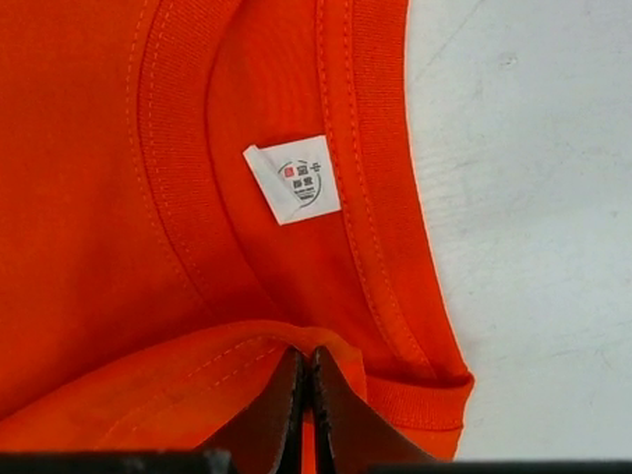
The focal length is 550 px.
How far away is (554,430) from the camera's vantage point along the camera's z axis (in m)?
0.249

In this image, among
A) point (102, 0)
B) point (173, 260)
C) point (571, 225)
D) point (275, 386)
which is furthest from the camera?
point (571, 225)

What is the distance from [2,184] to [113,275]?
0.144ft

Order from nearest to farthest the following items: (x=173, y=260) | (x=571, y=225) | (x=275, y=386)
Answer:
(x=275, y=386) < (x=173, y=260) < (x=571, y=225)

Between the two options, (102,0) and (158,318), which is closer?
(102,0)

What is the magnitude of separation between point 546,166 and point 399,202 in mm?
58

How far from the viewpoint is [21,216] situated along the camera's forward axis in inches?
6.95

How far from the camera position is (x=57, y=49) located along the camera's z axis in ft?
0.535

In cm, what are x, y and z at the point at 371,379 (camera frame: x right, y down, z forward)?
(2.2, 5.5, 20.9)

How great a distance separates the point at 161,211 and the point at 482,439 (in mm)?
173

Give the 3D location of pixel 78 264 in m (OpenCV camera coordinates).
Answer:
(-0.080, 0.009, 0.184)

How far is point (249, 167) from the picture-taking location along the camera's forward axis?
180mm

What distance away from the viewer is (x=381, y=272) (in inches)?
7.85

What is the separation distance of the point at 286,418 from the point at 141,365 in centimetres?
11.8

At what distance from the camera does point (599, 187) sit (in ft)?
0.692

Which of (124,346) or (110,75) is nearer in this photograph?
(110,75)

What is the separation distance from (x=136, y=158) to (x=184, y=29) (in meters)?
0.042

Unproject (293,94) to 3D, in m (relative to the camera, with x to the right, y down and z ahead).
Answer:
(-0.007, -0.045, 0.178)

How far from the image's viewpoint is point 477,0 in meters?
0.181

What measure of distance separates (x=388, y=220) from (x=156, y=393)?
10.7cm

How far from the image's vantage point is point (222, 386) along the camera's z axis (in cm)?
20.3

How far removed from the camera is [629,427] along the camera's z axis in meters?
0.256

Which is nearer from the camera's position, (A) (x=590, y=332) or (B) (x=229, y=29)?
(B) (x=229, y=29)
